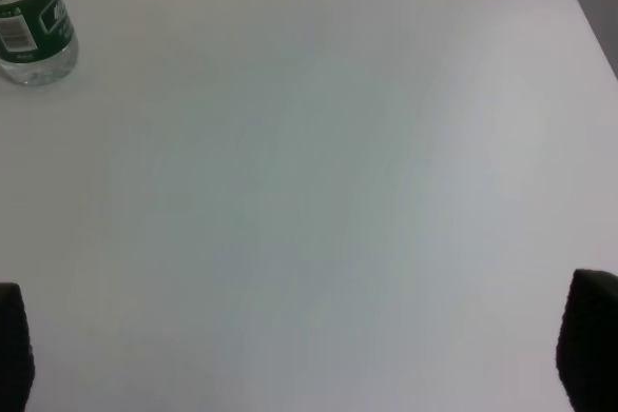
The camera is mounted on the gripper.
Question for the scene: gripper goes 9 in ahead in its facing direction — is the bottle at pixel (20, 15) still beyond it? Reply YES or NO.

YES

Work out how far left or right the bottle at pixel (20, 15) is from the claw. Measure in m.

Looks like 0.167 m left.

